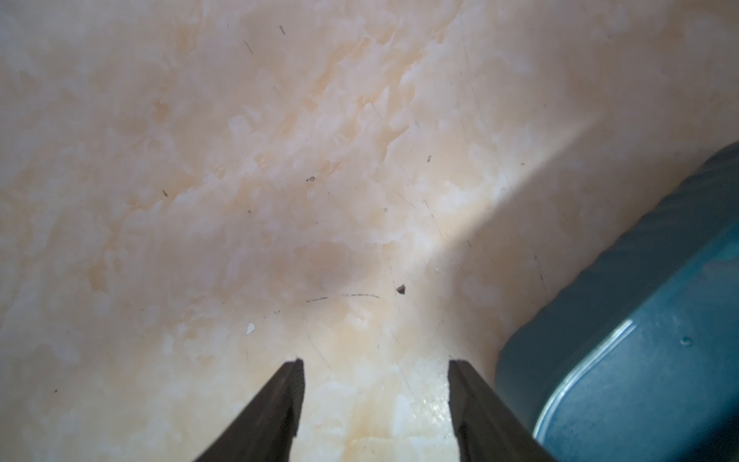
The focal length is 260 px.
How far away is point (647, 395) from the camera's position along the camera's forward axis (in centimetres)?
15.1

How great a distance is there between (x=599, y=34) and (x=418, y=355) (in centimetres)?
21.9

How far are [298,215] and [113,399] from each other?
0.555 ft

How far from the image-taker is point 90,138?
0.175 m

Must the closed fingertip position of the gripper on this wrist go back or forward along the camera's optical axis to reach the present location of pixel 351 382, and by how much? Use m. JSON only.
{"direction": "forward", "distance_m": 0.070}

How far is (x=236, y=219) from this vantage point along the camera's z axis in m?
0.169

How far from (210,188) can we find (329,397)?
149 mm

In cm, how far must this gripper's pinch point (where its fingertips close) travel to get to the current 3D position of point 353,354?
7.5

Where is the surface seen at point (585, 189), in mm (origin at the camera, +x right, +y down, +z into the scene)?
(133, -22, 160)

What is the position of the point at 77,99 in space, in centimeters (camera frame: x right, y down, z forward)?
(-20.0, -8.2, 17.5)

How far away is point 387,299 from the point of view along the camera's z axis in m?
0.164

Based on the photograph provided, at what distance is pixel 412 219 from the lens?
0.539 feet

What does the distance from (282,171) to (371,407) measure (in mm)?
153

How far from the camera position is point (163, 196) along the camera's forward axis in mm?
172

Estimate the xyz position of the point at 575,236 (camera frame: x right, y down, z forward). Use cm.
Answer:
(12.7, 0.5, 16.0)

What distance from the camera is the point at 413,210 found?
16.4 centimetres

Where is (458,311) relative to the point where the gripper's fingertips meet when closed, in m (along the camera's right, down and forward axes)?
(0.055, -0.001, 0.067)

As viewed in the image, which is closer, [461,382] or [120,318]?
[461,382]

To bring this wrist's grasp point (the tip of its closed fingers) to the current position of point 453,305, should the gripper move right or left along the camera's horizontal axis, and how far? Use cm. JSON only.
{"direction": "right", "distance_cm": 5.2}

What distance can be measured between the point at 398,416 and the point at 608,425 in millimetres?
124

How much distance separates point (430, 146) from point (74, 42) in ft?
0.823

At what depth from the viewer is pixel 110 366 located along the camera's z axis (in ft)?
0.565

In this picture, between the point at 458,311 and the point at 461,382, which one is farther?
the point at 458,311

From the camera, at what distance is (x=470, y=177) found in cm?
16.3
